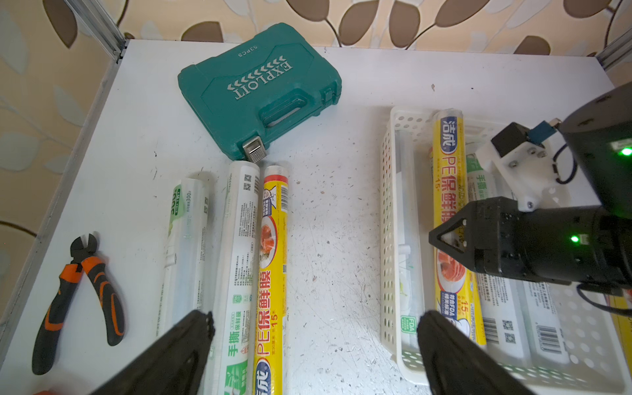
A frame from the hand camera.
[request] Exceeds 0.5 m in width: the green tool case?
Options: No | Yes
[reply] No
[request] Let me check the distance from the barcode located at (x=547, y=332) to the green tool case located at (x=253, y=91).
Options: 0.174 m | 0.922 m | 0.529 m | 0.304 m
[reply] 0.529 m
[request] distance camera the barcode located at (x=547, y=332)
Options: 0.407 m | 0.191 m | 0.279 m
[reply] 0.279 m
